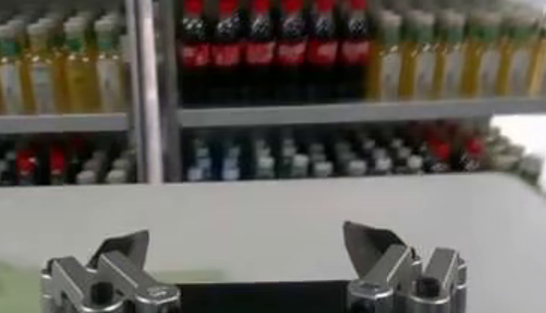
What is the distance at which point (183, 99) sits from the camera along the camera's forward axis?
1.115 m

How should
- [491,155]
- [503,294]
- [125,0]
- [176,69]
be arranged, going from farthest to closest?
[491,155], [176,69], [125,0], [503,294]

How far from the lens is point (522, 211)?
1.769 ft

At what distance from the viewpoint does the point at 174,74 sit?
106.1cm

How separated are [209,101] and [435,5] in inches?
24.40

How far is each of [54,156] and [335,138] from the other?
28.76 inches

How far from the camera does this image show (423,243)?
1.573ft

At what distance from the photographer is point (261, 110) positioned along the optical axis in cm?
111.0

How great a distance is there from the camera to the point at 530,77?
3.866 ft

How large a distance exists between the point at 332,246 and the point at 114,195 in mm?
251

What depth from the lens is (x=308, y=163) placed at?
4.057ft

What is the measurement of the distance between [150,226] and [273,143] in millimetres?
838

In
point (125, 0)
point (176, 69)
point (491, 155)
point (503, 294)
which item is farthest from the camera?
point (491, 155)

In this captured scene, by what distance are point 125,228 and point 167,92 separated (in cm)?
60.1

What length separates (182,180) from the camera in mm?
1156

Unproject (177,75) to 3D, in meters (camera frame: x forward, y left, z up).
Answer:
(1.092, 0.214, 0.181)

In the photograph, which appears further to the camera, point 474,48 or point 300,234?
point 474,48

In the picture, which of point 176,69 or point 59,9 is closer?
point 176,69

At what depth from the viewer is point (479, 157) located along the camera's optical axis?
1.211 m

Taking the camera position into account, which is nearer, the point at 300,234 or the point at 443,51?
the point at 300,234

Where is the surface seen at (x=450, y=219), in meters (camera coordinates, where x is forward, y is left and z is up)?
(0.523, -0.179, -0.063)

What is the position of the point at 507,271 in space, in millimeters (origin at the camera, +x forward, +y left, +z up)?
(440, -198, -97)

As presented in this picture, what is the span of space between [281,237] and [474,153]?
34.14 inches
